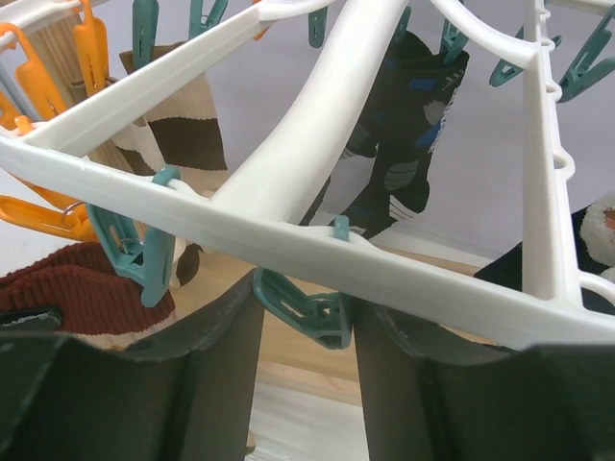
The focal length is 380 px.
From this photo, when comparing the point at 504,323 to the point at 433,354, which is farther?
the point at 504,323

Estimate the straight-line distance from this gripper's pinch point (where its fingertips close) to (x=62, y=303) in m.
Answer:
0.103

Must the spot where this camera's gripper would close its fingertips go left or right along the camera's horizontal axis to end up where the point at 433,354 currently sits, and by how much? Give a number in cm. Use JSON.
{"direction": "right", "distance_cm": 2.4}

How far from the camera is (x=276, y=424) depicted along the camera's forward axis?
19.70 inches

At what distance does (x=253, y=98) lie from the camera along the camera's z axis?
60.4 centimetres

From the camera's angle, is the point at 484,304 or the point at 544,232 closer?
the point at 484,304

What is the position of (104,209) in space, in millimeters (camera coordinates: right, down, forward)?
(-70, -8, 127)

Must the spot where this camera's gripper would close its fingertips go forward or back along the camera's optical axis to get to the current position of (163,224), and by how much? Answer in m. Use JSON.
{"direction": "back", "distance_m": 0.035}

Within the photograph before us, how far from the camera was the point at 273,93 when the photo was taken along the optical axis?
1.925 feet

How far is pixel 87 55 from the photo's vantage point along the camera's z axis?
22.5 centimetres

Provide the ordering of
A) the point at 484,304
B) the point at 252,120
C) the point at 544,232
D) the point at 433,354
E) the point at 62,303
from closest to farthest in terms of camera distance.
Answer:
the point at 433,354, the point at 484,304, the point at 544,232, the point at 62,303, the point at 252,120

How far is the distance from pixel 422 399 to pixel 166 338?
55 mm

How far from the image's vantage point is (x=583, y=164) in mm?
546

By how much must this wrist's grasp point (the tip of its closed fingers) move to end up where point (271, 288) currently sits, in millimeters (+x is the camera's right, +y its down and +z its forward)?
(-12, 1, -23)

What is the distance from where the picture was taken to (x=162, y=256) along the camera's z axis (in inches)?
5.39

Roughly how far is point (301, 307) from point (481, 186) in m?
0.575

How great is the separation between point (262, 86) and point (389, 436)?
1.889 ft

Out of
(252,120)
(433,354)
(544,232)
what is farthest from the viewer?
(252,120)

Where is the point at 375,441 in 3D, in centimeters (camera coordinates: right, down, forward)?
(1.7, 5.6, 10.0)

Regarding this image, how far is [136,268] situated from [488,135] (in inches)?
21.42

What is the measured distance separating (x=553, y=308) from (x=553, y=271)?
0.70 inches

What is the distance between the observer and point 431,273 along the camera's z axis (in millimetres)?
97

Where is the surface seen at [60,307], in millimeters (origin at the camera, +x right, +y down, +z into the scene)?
(-105, 32, 157)

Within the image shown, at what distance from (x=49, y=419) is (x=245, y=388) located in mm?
84

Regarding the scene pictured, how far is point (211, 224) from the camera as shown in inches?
4.29

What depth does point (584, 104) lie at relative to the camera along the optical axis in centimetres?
49.2

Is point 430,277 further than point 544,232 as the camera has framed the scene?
No
